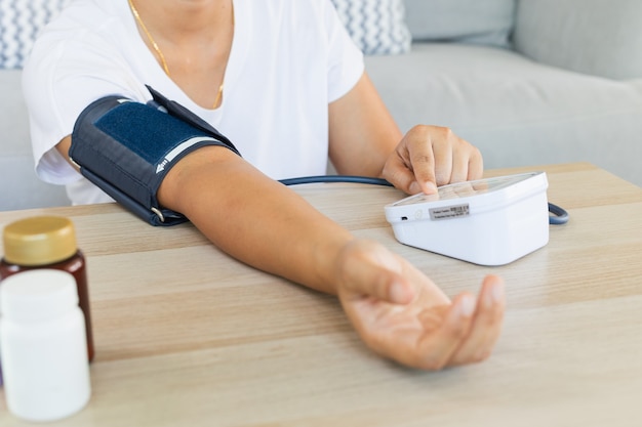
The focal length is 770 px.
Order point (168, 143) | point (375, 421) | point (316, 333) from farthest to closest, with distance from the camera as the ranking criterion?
point (168, 143) > point (316, 333) > point (375, 421)

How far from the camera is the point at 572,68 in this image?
1.85 m

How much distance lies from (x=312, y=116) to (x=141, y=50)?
29 centimetres

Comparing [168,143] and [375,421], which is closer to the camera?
[375,421]

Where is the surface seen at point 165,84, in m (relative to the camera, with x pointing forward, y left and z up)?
(1.02, 0.20, 0.17)

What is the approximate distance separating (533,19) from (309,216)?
154 centimetres

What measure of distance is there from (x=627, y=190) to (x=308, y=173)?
474 mm

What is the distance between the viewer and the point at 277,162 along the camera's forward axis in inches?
46.3

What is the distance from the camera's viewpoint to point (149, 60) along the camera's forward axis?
3.30 ft

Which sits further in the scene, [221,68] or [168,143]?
[221,68]

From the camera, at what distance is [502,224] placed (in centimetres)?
71

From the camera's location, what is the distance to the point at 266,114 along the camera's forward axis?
1.15 m

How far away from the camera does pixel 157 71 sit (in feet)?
3.31

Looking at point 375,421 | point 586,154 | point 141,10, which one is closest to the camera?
point 375,421

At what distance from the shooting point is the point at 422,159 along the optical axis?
0.89 metres

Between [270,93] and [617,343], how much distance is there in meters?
0.70

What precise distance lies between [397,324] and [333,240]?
0.35 feet

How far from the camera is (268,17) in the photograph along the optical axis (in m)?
1.13

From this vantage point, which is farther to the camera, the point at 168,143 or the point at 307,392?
the point at 168,143

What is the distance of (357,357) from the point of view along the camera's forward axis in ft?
1.83

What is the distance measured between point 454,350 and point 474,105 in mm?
1200

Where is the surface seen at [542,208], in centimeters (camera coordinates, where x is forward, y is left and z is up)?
(74, -21, 0)

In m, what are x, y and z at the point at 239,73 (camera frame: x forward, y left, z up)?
(1.10, 0.12, 0.20)
